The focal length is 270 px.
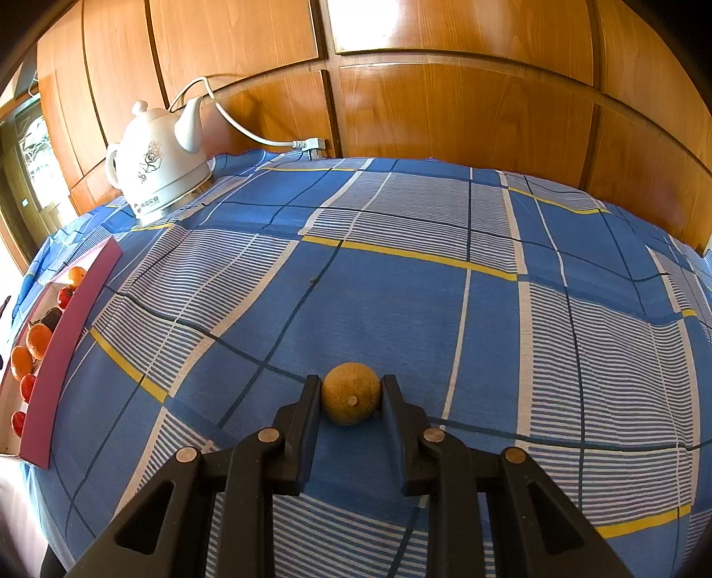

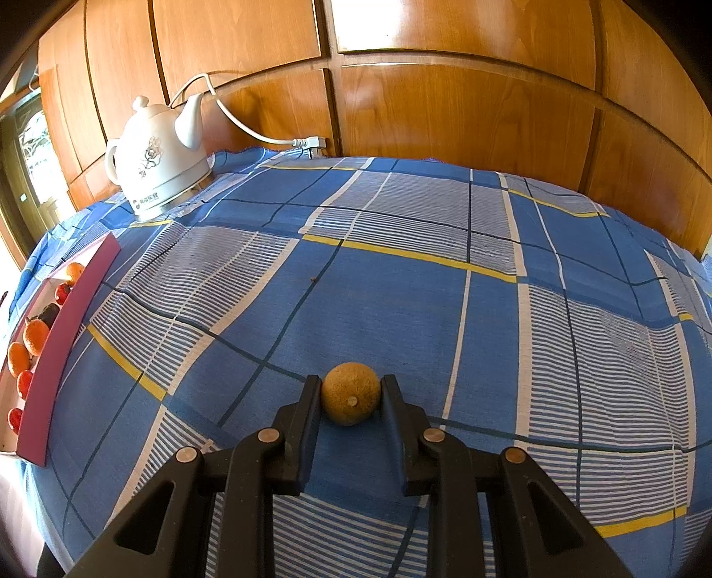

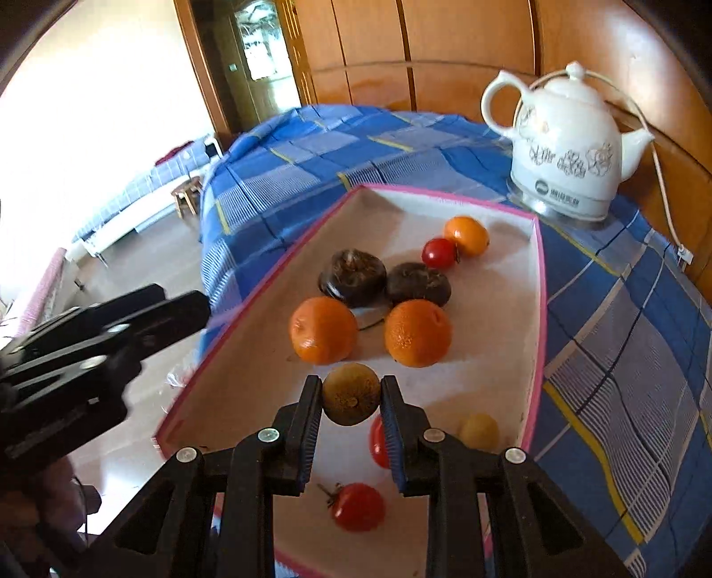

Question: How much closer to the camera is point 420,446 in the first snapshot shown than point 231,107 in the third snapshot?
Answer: 269.6 cm

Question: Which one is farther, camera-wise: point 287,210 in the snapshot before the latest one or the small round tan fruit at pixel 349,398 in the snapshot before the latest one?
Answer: point 287,210 in the snapshot before the latest one

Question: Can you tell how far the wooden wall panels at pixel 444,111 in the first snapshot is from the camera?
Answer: 27.9 cm

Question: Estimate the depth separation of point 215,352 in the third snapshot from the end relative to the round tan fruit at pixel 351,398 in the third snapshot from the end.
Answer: 4.0 cm

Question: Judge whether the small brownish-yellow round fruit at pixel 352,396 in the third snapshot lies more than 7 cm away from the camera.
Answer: yes

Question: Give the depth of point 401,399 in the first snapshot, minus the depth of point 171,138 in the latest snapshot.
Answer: -162.1 cm

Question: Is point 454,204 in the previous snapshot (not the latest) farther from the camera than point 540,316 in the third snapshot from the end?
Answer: yes

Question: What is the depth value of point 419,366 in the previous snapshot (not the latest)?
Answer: 13.0 cm

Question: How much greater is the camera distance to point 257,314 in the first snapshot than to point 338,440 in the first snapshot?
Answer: 5.5 cm

